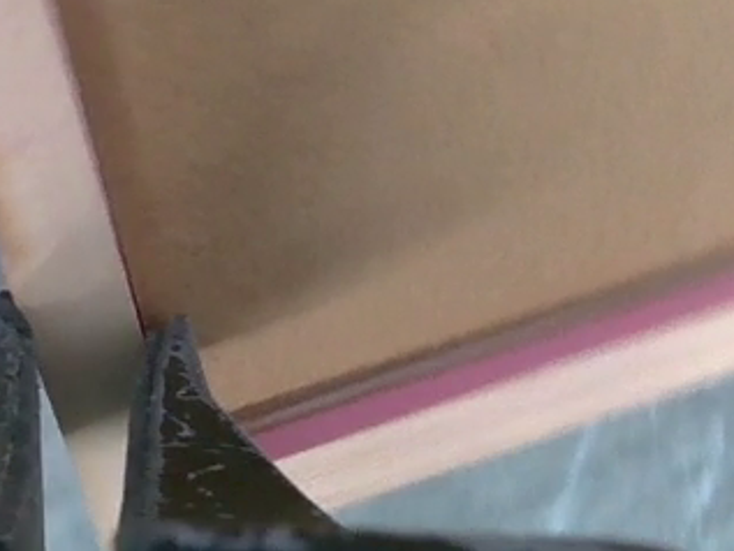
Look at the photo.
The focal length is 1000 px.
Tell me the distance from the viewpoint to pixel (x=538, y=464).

213 mm.

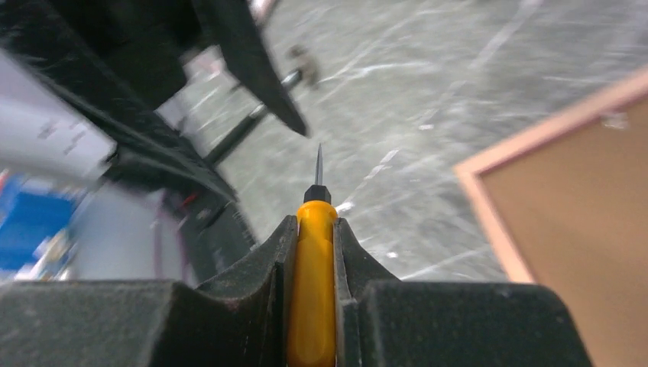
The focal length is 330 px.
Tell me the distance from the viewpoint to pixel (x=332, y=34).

480 mm.

